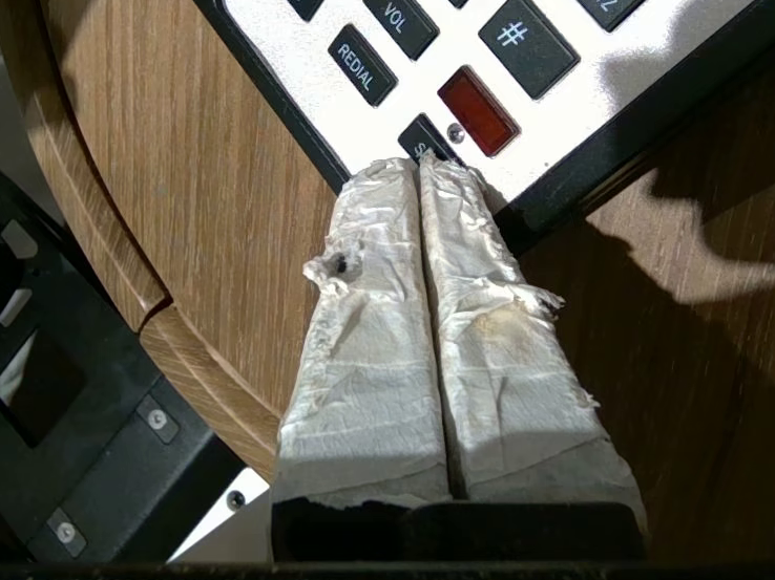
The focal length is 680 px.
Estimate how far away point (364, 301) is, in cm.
8.9
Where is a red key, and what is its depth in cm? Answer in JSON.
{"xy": [479, 111], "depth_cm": 11.7}
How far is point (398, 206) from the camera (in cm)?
10.5
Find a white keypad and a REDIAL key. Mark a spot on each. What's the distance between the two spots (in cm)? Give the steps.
White keypad: pixel (599, 65), depth ~ 10.3 cm
REDIAL key: pixel (361, 65), depth ~ 12.9 cm
Gap in the image plane ~ 3.7 cm
Depth gap = 12.9 - 10.3 = 2.6 cm
Distance = sqrt(gap in the image plane**2 + depth gap**2) = sqrt(3.7**2 + 2.6**2) = 4.5 cm
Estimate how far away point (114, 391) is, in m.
0.417
